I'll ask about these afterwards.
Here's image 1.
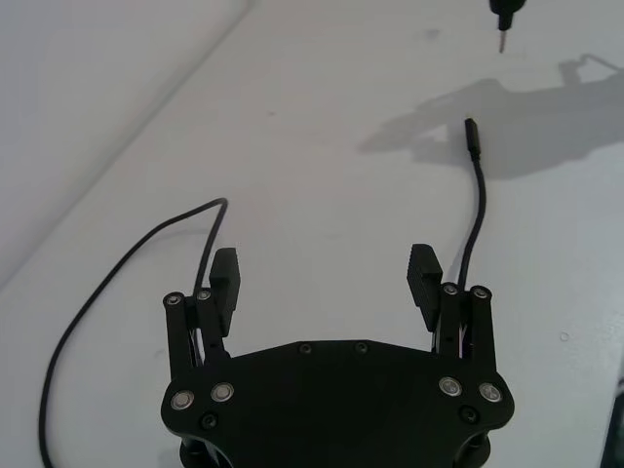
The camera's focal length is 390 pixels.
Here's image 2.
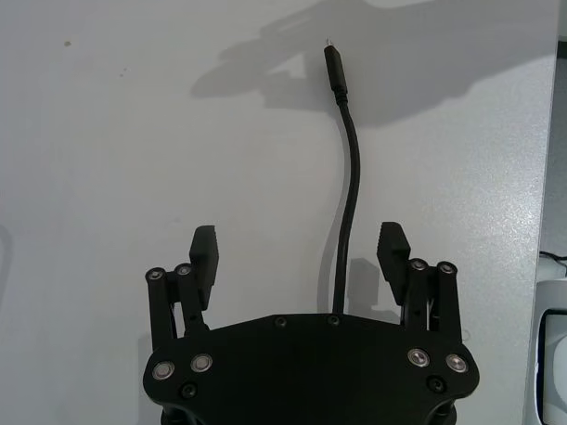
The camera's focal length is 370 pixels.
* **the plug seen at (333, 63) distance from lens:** 22cm.
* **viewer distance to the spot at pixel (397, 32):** 23cm.
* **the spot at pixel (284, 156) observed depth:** 21cm.
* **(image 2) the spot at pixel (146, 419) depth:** 17cm.
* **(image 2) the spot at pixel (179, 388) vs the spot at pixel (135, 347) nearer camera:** The spot at pixel (179, 388).
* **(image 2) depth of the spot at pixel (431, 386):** 9cm.
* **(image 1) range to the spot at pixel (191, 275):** 32cm.
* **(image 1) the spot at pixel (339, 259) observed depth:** 28cm.
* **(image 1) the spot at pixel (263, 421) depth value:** 9cm.
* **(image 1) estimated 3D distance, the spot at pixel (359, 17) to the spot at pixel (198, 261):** 35cm.
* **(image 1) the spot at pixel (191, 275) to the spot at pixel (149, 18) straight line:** 34cm.
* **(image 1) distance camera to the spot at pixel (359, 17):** 46cm.
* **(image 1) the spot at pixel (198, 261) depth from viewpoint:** 33cm.
